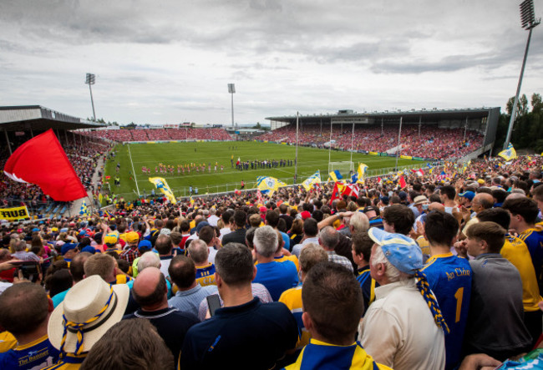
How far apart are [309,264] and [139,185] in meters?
33.1

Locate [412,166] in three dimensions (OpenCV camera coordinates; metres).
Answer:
(20.98, -2.74, 40.59)

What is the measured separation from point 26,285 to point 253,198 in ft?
61.5

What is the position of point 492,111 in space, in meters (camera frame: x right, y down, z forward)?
(38.33, -12.75, 47.25)

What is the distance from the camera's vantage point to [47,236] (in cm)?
1095

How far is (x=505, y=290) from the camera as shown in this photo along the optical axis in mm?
2680

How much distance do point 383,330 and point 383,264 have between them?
541mm

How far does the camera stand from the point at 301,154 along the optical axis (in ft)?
195

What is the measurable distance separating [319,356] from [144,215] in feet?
54.8

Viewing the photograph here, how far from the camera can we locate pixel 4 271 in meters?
5.33

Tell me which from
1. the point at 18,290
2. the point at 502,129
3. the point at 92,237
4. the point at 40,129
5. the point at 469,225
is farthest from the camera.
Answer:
the point at 502,129

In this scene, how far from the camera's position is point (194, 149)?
6756 centimetres

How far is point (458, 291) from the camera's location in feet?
8.73

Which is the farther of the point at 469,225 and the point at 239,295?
the point at 469,225

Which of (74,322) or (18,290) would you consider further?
(18,290)

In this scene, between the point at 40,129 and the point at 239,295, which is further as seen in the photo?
the point at 40,129

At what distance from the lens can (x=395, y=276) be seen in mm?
2324

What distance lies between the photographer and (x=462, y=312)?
2682mm

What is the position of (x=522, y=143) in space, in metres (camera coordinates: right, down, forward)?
(42.39, -7.05, 46.00)

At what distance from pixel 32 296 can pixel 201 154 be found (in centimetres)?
5619

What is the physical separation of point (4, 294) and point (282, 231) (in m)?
4.88

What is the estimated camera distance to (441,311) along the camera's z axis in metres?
2.63

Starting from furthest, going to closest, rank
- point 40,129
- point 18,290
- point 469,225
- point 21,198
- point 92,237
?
point 40,129 → point 21,198 → point 92,237 → point 469,225 → point 18,290
